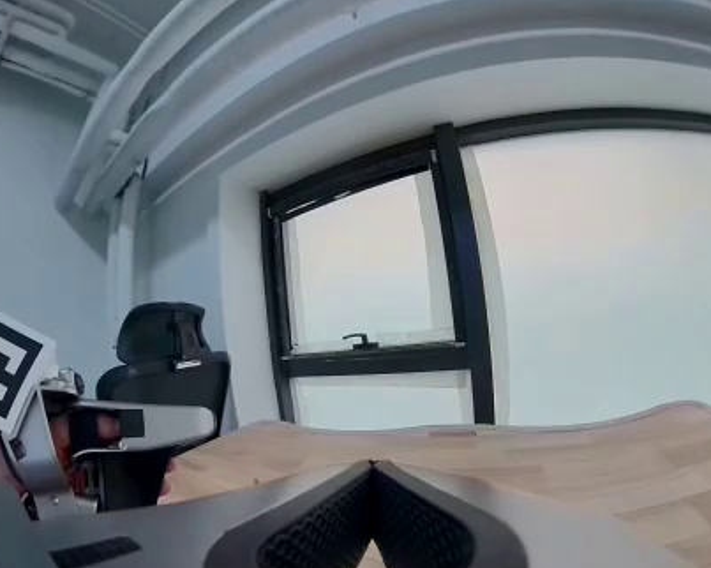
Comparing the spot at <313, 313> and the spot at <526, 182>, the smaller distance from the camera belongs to the spot at <526, 182>.
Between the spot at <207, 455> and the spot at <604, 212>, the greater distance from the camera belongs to the spot at <604, 212>.
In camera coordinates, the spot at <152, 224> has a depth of 141.6 cm.
